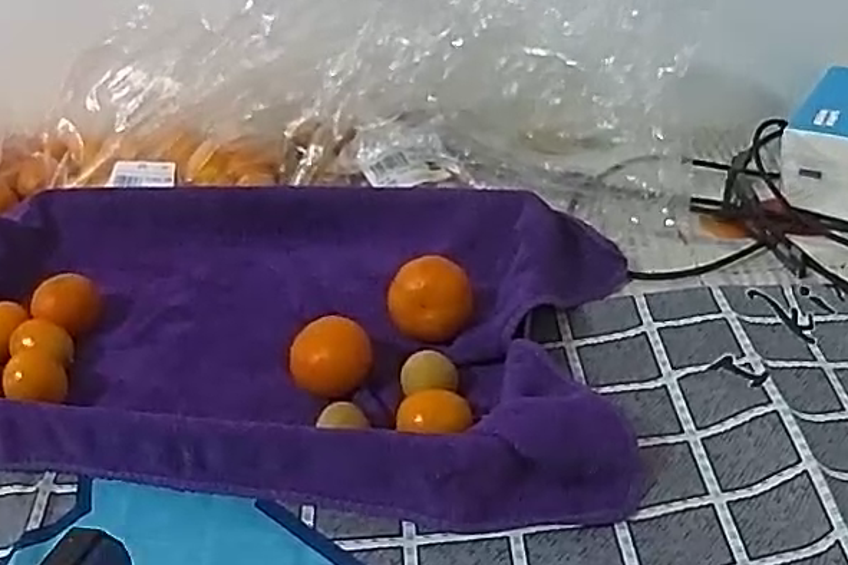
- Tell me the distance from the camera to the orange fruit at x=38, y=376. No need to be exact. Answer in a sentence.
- Its depth is about 39 cm.
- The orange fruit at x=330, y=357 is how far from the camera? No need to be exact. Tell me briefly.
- About 40 cm from the camera.
